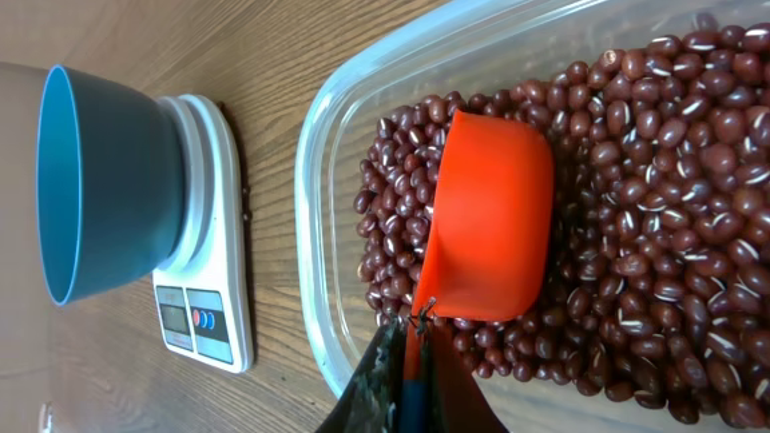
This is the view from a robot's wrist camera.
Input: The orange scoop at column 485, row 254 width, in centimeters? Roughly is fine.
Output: 3 centimeters
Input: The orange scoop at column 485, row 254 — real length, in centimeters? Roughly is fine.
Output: 5 centimeters
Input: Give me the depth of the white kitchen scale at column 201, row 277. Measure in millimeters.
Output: 334 millimeters
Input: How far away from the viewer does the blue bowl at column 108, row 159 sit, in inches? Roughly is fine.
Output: 10 inches
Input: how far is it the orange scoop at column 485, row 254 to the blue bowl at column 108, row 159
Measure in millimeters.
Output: 258 millimeters
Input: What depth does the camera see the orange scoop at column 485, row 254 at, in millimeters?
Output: 109 millimeters
